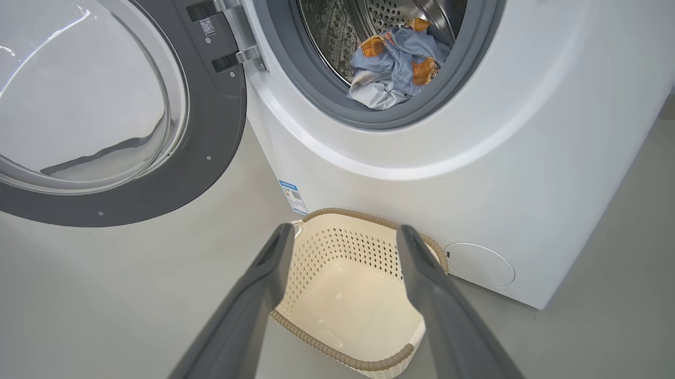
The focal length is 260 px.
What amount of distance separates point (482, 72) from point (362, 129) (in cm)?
18.2

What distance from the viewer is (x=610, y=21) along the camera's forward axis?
0.532ft

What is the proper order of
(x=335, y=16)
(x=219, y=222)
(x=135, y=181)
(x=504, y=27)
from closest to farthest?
(x=504, y=27)
(x=135, y=181)
(x=335, y=16)
(x=219, y=222)

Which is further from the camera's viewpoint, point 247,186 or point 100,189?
point 247,186

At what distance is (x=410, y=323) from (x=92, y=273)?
90.2 cm

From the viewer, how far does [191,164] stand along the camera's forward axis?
0.447 metres

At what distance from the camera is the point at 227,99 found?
1.389 ft

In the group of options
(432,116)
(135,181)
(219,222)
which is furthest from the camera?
(219,222)

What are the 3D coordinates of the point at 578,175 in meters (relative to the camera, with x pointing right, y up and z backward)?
(0.231, 0.014, -0.234)

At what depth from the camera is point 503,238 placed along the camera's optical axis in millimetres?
336

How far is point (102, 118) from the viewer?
13.77 inches

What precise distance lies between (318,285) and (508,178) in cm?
40.5

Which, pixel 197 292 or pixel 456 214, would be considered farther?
pixel 197 292

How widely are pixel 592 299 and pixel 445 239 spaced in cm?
25.3

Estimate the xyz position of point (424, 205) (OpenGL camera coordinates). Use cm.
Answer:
(13.3, -2.5, -38.6)

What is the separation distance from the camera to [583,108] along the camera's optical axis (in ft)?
0.663

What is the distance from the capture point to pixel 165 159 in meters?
0.421

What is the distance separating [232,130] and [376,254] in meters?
0.355

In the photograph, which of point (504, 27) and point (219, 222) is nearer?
point (504, 27)

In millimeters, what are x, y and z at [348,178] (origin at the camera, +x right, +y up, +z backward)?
(22, 19, -462)

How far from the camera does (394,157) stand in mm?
386

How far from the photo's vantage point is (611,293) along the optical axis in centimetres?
38.2

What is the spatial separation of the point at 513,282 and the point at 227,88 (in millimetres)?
541
